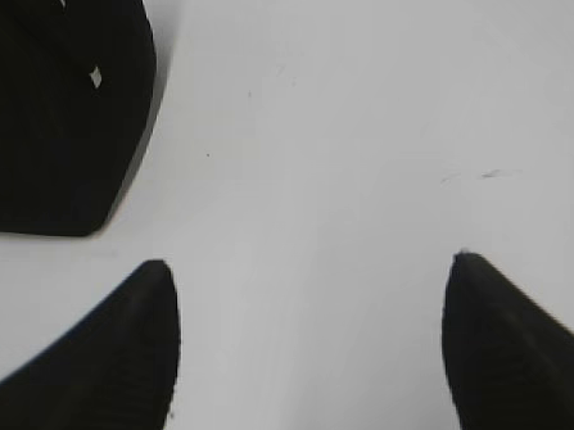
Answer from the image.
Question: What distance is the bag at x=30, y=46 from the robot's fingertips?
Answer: 10.3 inches

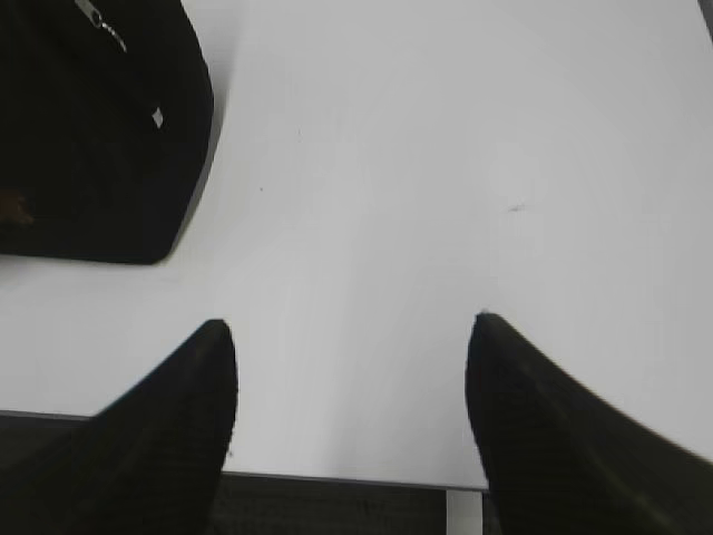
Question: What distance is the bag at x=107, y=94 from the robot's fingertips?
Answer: 10.2 inches

